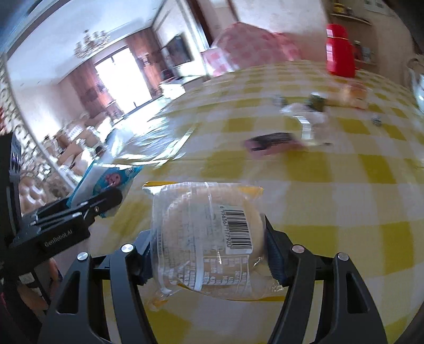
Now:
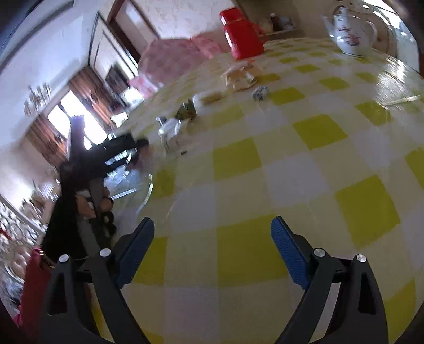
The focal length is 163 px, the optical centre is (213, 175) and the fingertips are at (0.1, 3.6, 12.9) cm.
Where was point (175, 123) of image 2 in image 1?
[311, 111]
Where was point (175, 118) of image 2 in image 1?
[306, 106]
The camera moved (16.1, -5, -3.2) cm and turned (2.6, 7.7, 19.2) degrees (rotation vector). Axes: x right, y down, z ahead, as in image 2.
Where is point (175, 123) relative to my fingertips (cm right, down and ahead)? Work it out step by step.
Match in image 1: (311, 111)
Lens distortion: too large to triangulate
Depth ~ 29.2 cm
Right of the camera ~ -7.2 cm
Down from the camera ~ -9.9 cm
From the fingertips = (right, down, depth) - fingertips = (-7.2, -9.9, 29.2) - (0.1, 3.6, 12.9) = (-7.3, -13.5, 16.3) cm
Between the fingers? no
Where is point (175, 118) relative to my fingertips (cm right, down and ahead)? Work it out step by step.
Match in image 1: (306, 106)
Lens distortion: too large to triangulate
Depth ~ 30.6 cm
Right of the camera ~ -7.6 cm
Down from the camera ~ -11.4 cm
From the fingertips = (right, down, depth) - fingertips = (-7.6, -11.4, 30.6) - (0.1, 3.6, 12.9) = (-7.7, -15.0, 17.7) cm
Between the fingers? no
